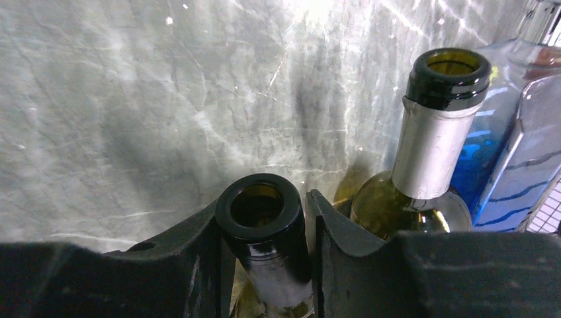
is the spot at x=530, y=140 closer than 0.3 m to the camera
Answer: Yes.
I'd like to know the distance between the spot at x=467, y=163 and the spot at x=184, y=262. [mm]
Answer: 221 mm.
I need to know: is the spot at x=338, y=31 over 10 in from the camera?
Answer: No.
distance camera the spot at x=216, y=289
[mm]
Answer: 91 mm.
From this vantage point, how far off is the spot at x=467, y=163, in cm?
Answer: 21.5 cm.
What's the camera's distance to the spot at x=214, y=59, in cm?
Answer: 11.7 cm.
